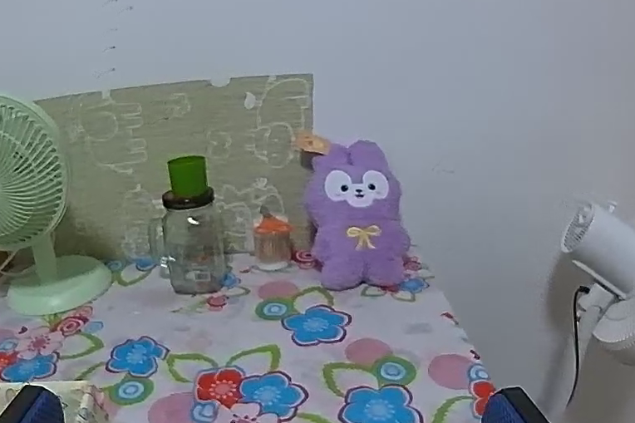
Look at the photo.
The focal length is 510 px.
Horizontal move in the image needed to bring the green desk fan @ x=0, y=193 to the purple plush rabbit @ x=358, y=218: right.
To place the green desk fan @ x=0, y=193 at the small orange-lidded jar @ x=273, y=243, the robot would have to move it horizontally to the right in the image.
